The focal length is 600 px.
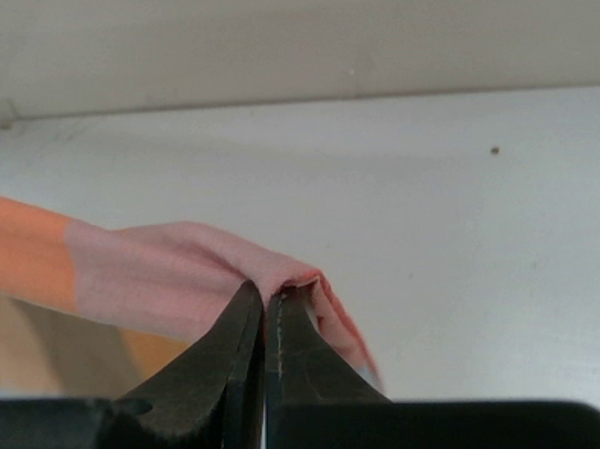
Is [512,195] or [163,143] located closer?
[512,195]

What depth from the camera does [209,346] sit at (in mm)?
99

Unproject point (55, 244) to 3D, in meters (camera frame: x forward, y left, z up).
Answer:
(0.245, 0.100, -0.008)

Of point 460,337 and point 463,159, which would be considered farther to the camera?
point 463,159

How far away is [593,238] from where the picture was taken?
0.40 meters

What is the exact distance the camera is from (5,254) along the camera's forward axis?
257 mm

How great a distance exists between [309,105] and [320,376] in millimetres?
495

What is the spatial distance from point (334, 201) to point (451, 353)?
0.16 meters

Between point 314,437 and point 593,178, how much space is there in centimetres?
43.5

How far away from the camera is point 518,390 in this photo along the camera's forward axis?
37.9 centimetres

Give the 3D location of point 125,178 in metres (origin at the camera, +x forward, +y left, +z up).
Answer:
(0.638, 0.186, 0.049)

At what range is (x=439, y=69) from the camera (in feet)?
1.55

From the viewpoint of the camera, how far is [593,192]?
1.348ft

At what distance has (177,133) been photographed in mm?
631

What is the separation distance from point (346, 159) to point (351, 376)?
1.440ft

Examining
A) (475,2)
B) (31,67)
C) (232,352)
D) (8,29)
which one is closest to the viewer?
(232,352)

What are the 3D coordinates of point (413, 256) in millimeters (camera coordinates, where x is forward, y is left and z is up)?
(449, -84, -24)

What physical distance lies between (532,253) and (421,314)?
8.6 centimetres

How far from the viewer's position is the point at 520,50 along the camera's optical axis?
431mm

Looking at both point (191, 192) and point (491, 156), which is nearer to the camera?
point (491, 156)

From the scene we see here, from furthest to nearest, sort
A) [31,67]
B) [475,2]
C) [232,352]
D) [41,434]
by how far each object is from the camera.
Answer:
1. [31,67]
2. [475,2]
3. [232,352]
4. [41,434]

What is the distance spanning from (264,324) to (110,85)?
0.58 metres

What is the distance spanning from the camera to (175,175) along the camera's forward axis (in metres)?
0.60
